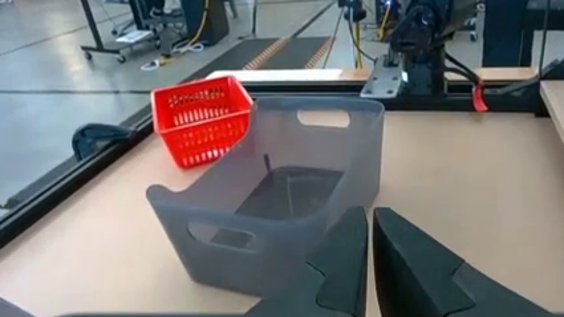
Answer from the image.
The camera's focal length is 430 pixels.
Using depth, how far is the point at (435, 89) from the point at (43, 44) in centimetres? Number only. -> 550
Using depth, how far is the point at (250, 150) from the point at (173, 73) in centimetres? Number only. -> 335
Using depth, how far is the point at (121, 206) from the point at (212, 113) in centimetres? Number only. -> 20
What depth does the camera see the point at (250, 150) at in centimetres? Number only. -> 44
